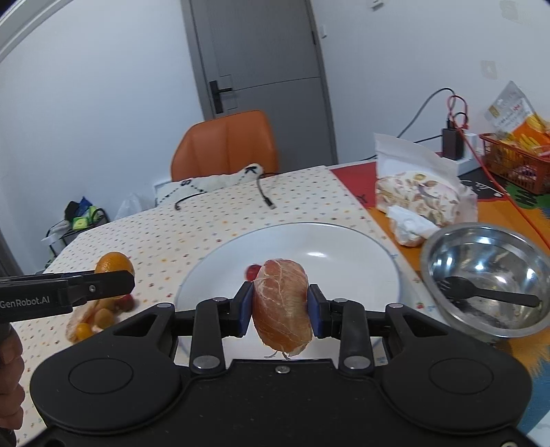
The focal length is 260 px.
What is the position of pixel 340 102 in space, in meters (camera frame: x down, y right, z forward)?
(-0.804, 0.372, 1.493)

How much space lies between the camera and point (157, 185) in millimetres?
1720

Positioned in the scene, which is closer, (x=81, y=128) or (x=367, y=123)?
(x=367, y=123)

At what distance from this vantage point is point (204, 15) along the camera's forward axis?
4.025 ft

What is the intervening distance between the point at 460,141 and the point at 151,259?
0.635 metres

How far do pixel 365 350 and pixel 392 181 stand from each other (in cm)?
31.8

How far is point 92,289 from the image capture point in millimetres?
130

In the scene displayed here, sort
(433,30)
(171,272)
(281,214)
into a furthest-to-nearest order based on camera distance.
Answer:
(433,30) → (281,214) → (171,272)

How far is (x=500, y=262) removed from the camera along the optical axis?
185 millimetres

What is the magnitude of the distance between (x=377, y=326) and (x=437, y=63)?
900 millimetres

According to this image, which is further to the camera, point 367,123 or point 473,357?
point 367,123

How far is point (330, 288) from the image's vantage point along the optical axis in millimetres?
246

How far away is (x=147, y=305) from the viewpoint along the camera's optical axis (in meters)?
0.277

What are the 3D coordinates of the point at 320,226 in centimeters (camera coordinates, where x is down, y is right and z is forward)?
(0.0, 4.3, 29.2)

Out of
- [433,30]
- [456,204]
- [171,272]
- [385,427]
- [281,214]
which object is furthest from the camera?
[433,30]

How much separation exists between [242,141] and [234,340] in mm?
852

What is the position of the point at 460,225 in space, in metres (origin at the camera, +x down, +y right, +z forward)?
(-0.002, 0.183, 0.218)

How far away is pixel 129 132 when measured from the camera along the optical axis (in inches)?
59.24

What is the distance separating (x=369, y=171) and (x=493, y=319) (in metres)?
0.428

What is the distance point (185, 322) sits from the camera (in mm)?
85

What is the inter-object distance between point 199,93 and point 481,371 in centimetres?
182.3

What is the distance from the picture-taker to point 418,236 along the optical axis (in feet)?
0.899
